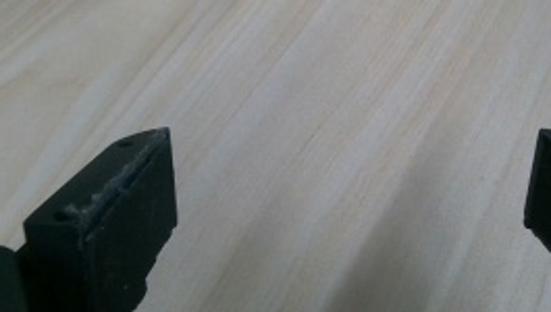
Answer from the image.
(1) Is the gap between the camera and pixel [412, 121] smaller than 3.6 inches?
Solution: no
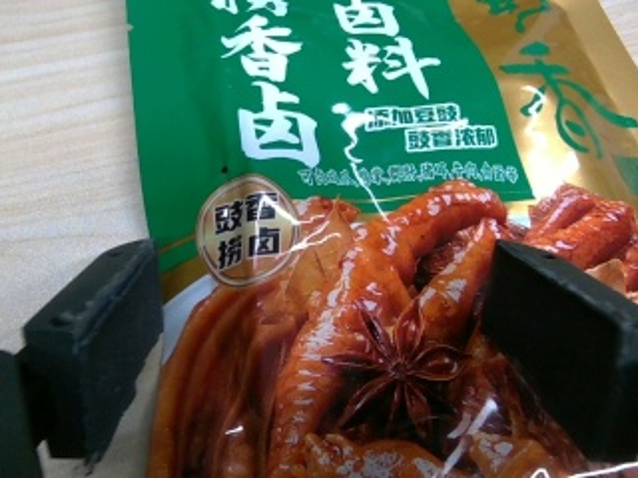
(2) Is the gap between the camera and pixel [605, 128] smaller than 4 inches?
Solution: no
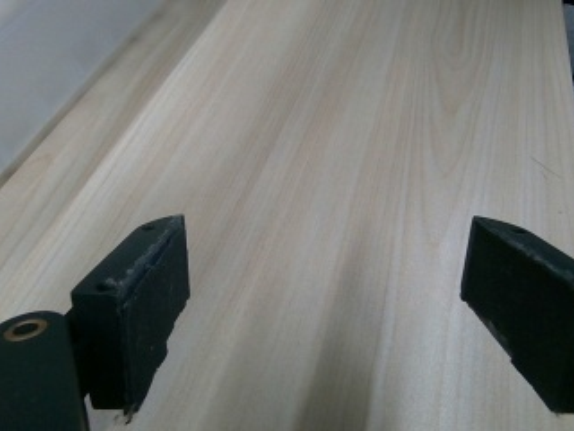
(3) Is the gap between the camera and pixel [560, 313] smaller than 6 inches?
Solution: yes
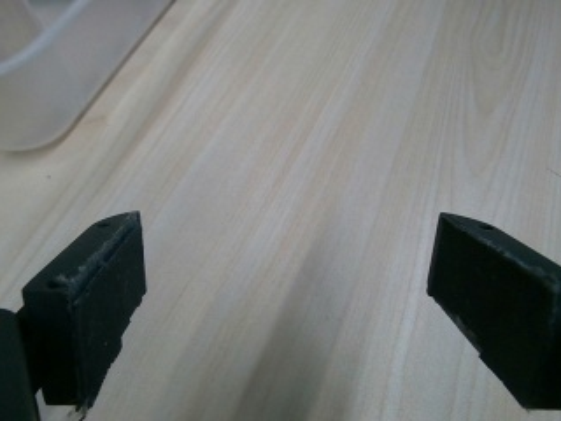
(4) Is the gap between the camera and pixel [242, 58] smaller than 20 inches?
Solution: yes
